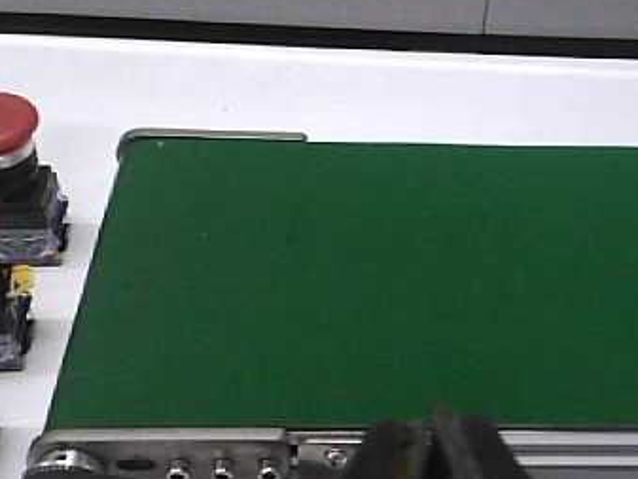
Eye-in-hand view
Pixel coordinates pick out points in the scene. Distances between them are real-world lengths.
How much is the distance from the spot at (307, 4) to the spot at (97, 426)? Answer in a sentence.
Measured in 3D, the distance from the spot at (307, 4) to the spot at (97, 426) is 13.4 in.
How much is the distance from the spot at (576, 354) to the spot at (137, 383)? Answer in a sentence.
Measured in 3D, the distance from the spot at (576, 354) to the spot at (137, 383) is 5.9 in.
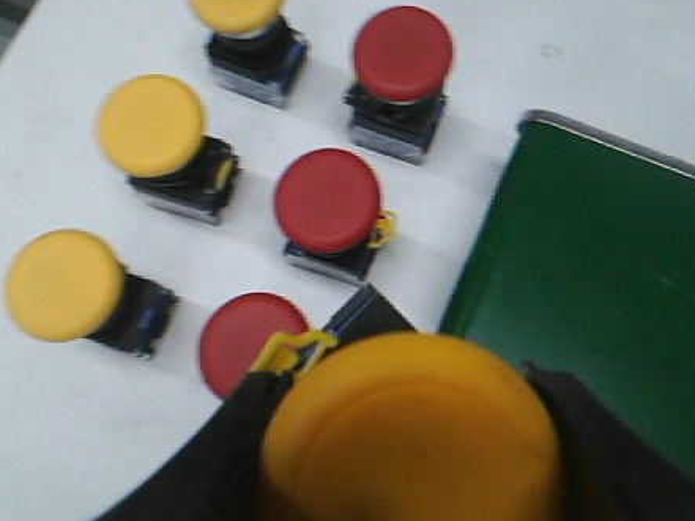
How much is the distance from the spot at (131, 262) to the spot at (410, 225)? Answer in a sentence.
Measured in 3D, the distance from the spot at (131, 262) to the spot at (410, 225) is 4.8 in.
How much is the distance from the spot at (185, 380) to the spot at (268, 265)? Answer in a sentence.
Measured in 3D, the distance from the spot at (185, 380) to the spot at (268, 265) is 2.3 in.
